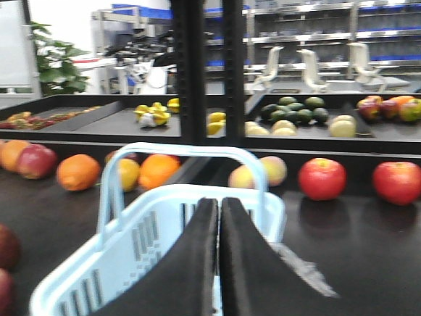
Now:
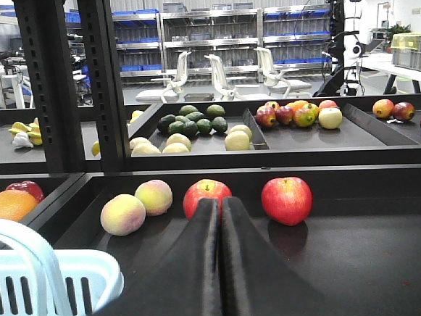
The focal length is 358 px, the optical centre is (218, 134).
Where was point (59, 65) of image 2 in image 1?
[198, 56]
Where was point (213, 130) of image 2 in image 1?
[314, 120]
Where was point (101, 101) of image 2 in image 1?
[229, 86]
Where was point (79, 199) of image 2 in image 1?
[210, 166]
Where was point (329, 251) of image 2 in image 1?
out of view
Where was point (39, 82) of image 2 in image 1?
[182, 69]
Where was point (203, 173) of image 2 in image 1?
[314, 154]
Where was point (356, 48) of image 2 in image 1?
out of view
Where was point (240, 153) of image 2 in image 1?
[347, 139]
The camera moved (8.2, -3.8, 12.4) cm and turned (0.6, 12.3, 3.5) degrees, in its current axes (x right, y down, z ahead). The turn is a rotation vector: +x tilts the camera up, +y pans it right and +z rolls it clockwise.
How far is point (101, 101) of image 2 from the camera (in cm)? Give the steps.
In image 1: (229, 86)
Lens distortion: small
Without the rotation = (229, 86) rotated by (-0.6, -12.3, -3.5) degrees = (149, 91)
Disparity in x = 149 - 101 = 48 px
Pixels from centre = 149 - 218 = -69 px
Depth = (focal length * move right - pixels from centre * move ahead) / disparity = (358 * 8.2 - (-69) * 12.4) / 48 = (2935.6 - (-855.6)) / 48 = 3791.2 / 48 = 79.0 cm
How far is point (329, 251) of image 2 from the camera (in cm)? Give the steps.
In image 1: out of view, so can't triangulate
Depth by eye: about 61.7 cm
